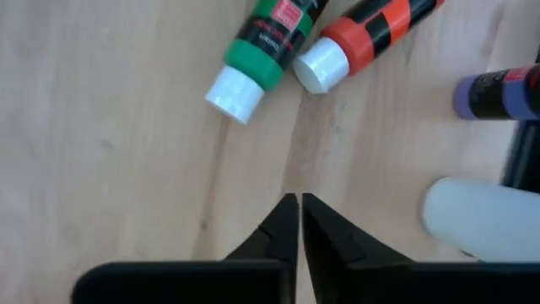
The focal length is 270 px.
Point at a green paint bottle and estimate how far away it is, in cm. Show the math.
Position in the image: (263, 50)
Edges: (238, 33), (288, 64)
Span in the image = √((288 − 238)² + (64 − 33)²) = 59 px
Physical span ≈ 3.1 cm
Depth = focal length × physical span ÷ span in the image = 270 × 3.1 ÷ 59 = 14.2 cm
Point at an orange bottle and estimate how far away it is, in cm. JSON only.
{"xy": [377, 21], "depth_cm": 15.2}
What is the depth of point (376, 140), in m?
0.198
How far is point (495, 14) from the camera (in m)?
0.209
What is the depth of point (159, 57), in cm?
15.9
